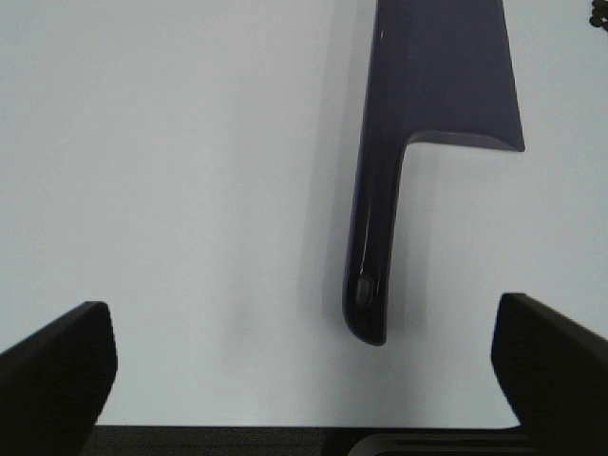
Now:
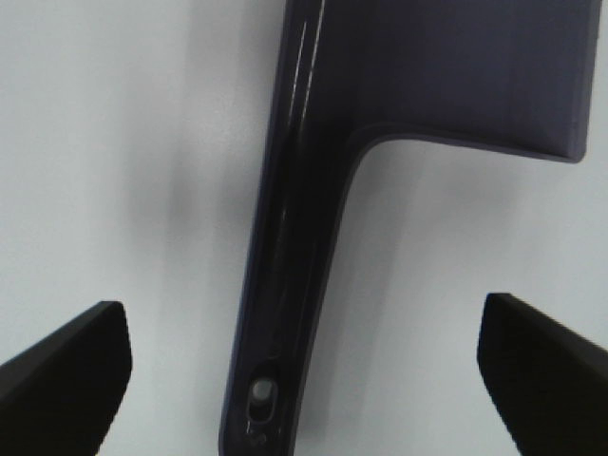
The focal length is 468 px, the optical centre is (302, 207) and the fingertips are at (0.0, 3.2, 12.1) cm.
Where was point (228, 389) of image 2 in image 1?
[345, 283]
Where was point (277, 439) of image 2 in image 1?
[376, 311]
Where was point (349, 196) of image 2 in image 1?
[401, 174]
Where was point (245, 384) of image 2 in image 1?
[354, 281]
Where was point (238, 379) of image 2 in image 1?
[351, 278]
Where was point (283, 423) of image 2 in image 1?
[379, 302]
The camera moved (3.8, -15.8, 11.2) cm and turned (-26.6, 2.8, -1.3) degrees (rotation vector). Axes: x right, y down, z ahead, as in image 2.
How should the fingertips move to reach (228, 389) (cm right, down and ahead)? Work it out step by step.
Same point in image 1: (345, 283)
Lens distortion: small
Without the rotation = (345, 283) rotated by (26.6, -2.8, 1.3) degrees = (323, 61)
Disparity in y = 61 - 389 = -328 px
Pixels from centre = 61 - 207 = -146 px
Depth = (focal length · move down - pixels from centre · move ahead) / disparity = (468 · (-15.8) - (-146) · 11.2) / (-328) = (-7394.4 - (-1635.2)) / (-328) = -5759.2 / (-328) = 17.6 cm
Right of the camera = (x - centre x) · depth / focal length = (228 - 302) · 17.6 / 468 = -2.8 cm
Down from the camera = (y - centre y) · depth / focal length = (389 - 207) · 17.6 / 468 = 6.8 cm
From the fingertips = (right, down, depth) - fingertips = (-2.8, 6.8, 17.6) - (0.0, 3.2, 12.1) = (-2.8, 3.6, 5.5) cm
Between the fingers? no
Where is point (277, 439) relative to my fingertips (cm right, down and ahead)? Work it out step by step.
Same point in image 1: (376, 311)
Lens distortion: small
Without the rotation = (376, 311) rotated by (26.6, -2.8, 1.3) degrees = (353, 91)
Disparity in y = 91 - 439 = -348 px
Pixels from centre = 91 - 207 = -116 px
Depth = (focal length · move down - pixels from centre · move ahead) / disparity = (468 · (-15.8) - (-116) · 11.2) / (-348) = (-7394.4 - (-1299.2)) / (-348) = -6095.2 / (-348) = 17.5 cm
Right of the camera = (x - centre x) · depth / focal length = (277 - 302) · 17.5 / 468 = -0.9 cm
Down from the camera = (y - centre y) · depth / focal length = (439 - 207) · 17.5 / 468 = 8.7 cm
From the fingertips = (right, down, depth) - fingertips = (-0.9, 8.7, 17.5) - (0.0, 3.2, 12.1) = (-0.9, 5.5, 5.4) cm
Between the fingers? no
